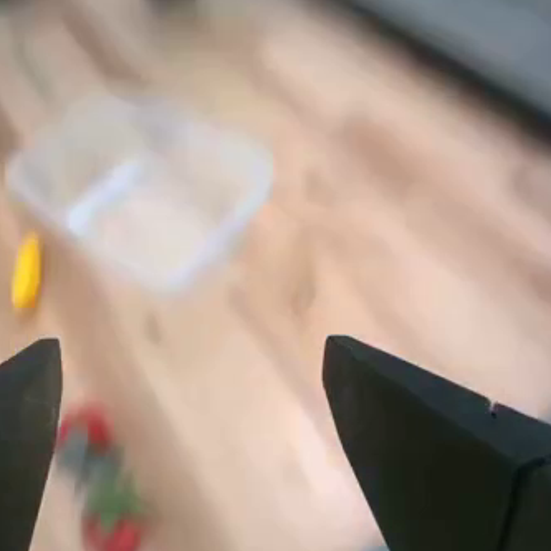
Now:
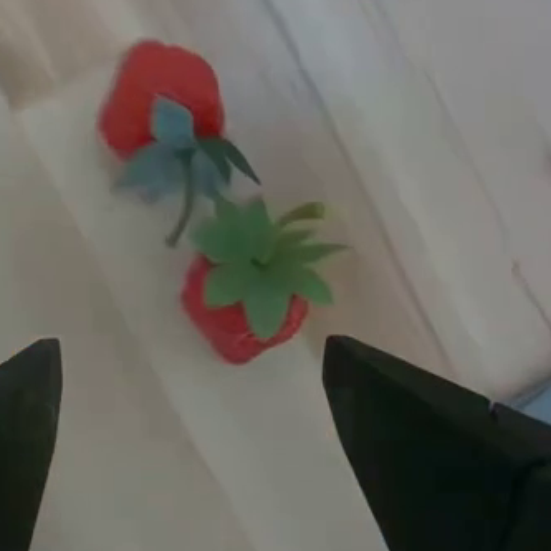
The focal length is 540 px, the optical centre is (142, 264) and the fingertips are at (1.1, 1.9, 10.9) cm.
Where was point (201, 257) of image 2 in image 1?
[94, 513]
